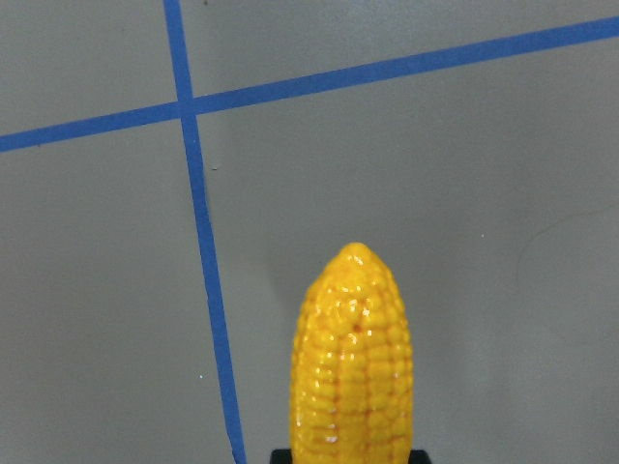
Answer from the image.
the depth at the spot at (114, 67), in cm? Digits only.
27.1
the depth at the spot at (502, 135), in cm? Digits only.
24.0
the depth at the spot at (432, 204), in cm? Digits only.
24.8
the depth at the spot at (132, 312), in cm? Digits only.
28.4
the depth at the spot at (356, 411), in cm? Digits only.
13.4
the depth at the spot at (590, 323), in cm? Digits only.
24.1
